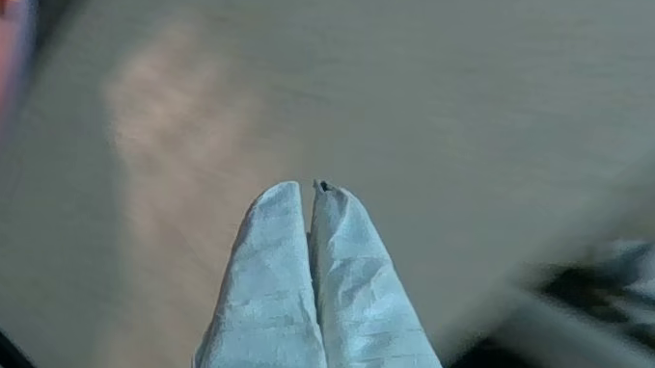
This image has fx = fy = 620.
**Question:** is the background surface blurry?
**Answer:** Yes, it's blurred.

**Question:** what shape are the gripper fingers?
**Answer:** They taper upward to narrow, rounded tips.

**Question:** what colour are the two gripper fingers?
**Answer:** They're a pale bluish white.

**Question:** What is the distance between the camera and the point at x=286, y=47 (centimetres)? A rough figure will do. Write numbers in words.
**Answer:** Twenty-nine centimetres.

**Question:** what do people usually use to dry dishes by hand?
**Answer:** A tea towel.

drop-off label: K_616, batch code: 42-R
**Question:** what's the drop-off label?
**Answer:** The drop-off label is K_616.

